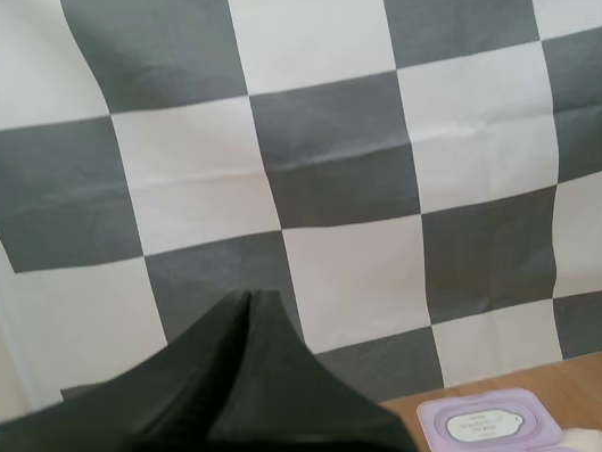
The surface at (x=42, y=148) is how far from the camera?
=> 455 millimetres.
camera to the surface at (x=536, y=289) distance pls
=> 537 millimetres.
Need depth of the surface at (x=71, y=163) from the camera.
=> 462 millimetres.
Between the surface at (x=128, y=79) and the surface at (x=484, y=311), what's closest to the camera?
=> The surface at (x=128, y=79).
